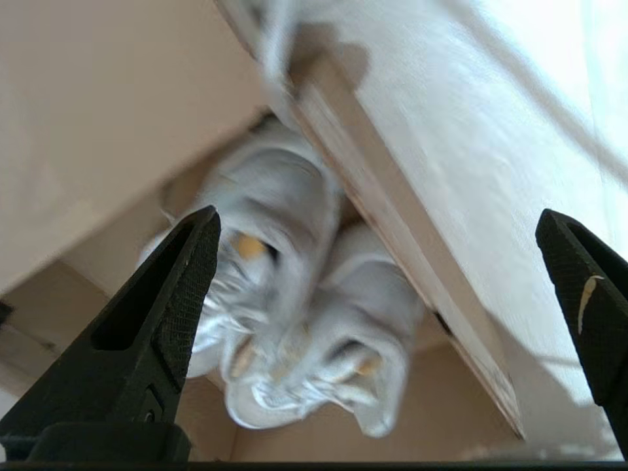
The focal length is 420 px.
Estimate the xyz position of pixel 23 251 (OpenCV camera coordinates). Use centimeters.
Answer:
(-19.0, 1.1, 28.8)

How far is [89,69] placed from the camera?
0.23 meters

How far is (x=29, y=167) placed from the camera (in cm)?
25.8

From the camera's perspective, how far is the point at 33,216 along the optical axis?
27.4 cm

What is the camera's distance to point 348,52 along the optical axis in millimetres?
319

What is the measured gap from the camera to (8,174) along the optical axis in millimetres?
263

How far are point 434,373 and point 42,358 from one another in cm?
36.3

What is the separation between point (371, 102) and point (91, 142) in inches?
7.96

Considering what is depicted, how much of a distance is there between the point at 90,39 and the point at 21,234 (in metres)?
0.14

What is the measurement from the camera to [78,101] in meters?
0.23

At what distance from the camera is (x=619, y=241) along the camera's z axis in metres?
0.39

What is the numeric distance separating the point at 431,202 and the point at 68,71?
0.936 ft

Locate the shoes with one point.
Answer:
(292,308)

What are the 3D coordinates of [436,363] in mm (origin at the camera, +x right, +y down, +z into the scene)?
(124, 129, 416)

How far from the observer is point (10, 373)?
368mm
